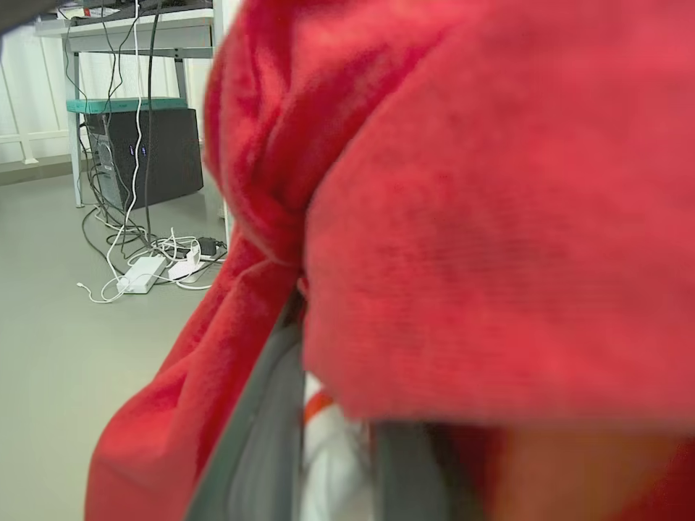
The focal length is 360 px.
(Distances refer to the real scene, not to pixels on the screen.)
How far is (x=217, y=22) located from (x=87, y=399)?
84.2cm

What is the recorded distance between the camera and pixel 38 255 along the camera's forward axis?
1.32m

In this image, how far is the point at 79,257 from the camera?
4.308ft

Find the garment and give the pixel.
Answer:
(533, 218)

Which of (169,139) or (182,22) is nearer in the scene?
(182,22)

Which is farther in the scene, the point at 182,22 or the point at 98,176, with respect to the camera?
the point at 98,176

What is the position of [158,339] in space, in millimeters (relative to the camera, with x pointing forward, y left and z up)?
(945, 514, -213)

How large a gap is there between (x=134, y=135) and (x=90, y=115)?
0.19m

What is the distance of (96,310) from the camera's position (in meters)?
1.03

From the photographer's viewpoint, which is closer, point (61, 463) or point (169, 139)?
point (61, 463)

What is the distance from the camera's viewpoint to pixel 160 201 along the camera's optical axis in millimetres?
1990

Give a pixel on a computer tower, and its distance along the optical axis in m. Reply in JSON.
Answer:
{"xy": [148, 155], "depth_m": 1.788}

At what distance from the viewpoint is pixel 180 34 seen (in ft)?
3.02

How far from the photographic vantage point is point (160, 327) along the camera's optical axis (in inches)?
38.75

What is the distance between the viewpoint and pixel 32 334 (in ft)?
3.01

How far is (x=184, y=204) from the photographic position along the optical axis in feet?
6.58

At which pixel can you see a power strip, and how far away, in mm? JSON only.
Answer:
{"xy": [140, 274], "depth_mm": 1204}

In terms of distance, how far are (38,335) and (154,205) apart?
1.18 metres

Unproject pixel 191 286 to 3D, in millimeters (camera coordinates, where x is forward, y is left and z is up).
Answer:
(1182, 527, -89)

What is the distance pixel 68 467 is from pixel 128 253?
92.8 cm
